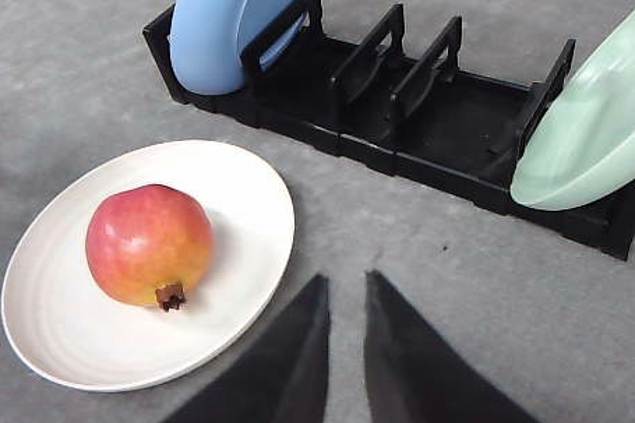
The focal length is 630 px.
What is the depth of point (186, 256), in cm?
39.8
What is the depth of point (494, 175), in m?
0.437
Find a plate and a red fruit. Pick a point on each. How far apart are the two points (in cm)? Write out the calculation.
Plate: at (90, 341), depth ≈ 41.2 cm
Red fruit: at (148, 236), depth ≈ 38.6 cm
Offset across the image ≈ 8.5 cm
Depth offset = 41.2 − 38.6 = 2.6 cm
Distance = √(offset across the image² + depth offset²) = √(8.5² + 2.6²) = 8.9 cm
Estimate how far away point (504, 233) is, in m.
0.434
